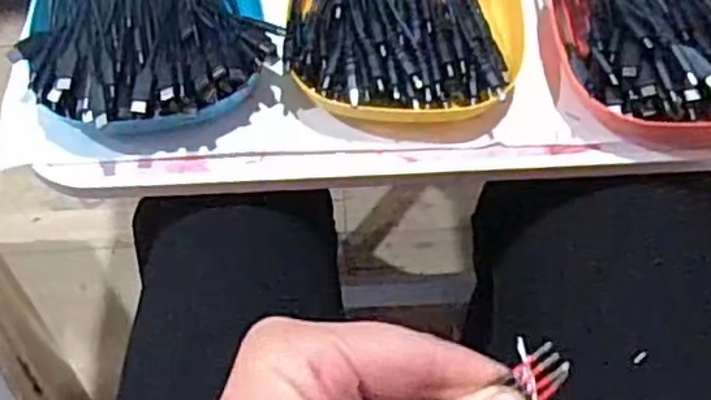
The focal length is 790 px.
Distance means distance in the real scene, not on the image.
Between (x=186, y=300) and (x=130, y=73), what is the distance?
0.145 meters

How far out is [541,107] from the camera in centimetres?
46.2

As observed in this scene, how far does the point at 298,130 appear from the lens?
1.494ft

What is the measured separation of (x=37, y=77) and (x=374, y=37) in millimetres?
191

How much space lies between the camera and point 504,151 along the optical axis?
17.33 inches

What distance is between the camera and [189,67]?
42.1 cm

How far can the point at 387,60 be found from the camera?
16.97 inches

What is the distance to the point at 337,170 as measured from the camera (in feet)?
1.472

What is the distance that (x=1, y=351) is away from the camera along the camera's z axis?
67.1cm

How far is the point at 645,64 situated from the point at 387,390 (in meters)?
0.274

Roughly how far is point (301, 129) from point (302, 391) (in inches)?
10.30

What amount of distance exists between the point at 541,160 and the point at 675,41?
9.4cm

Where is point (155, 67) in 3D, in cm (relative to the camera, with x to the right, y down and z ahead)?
(-11.1, -7.4, 42.4)

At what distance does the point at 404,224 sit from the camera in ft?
3.314

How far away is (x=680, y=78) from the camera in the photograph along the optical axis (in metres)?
0.420

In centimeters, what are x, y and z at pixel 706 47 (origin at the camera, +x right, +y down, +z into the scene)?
(18.5, -8.1, 42.1)

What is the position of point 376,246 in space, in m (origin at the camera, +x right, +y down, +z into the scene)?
(0.025, 0.057, 0.989)
